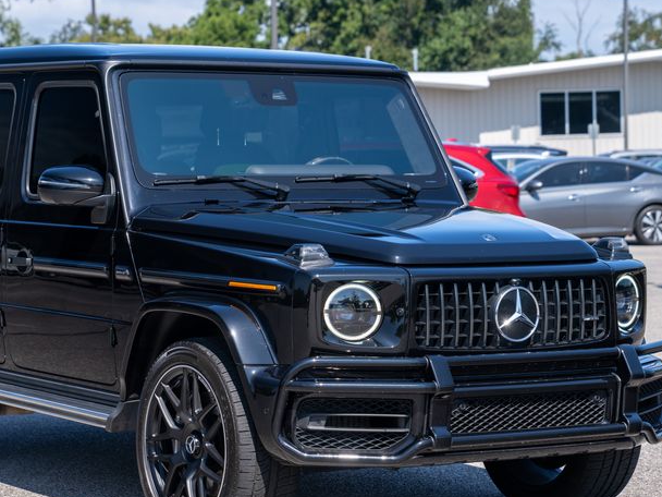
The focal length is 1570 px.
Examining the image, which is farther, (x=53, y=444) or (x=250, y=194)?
(x=53, y=444)

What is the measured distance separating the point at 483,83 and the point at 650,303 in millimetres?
36641

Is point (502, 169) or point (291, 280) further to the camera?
point (502, 169)

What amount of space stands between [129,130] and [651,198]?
802 inches

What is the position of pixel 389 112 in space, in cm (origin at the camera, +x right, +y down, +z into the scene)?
(28, -65, 753)

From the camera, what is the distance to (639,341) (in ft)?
20.9

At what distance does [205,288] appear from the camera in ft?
20.0

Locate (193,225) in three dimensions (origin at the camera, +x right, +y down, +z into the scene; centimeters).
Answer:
(-55, -9, 629)

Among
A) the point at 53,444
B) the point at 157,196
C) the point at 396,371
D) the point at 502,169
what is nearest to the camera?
the point at 396,371

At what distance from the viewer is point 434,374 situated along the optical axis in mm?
5623

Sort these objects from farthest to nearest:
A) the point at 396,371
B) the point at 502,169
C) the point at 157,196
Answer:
the point at 502,169, the point at 157,196, the point at 396,371

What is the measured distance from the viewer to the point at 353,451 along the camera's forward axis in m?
5.65

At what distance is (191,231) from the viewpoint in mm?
6281

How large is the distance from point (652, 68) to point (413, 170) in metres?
48.6

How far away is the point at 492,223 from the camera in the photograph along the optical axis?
6.39 meters

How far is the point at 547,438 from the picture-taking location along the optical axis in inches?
231

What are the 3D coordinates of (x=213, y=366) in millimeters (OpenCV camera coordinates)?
(-441, 446, 5893)

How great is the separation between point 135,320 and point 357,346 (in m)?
1.17

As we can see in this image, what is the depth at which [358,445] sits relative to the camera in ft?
18.6

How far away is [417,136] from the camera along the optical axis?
753 cm

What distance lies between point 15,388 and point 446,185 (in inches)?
87.7

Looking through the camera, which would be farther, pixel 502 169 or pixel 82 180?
pixel 502 169

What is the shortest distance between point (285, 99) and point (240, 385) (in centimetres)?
180
